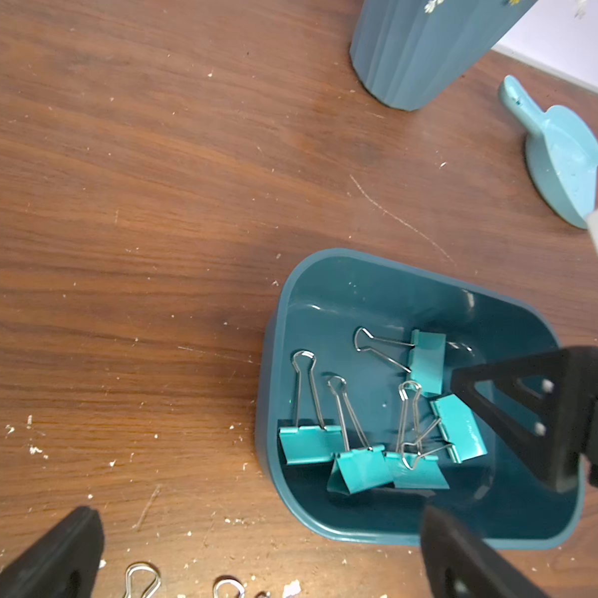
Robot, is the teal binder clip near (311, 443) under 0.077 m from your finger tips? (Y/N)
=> N
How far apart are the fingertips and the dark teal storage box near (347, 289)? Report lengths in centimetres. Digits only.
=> 19.9
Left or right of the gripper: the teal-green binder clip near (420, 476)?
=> right
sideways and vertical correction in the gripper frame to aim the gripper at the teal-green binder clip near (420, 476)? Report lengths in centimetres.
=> right 12.8 / down 13.2
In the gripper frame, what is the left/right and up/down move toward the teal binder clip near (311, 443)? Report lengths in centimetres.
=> right 4.0 / down 9.8
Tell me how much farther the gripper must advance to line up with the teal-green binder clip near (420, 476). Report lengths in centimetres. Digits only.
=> 11.9
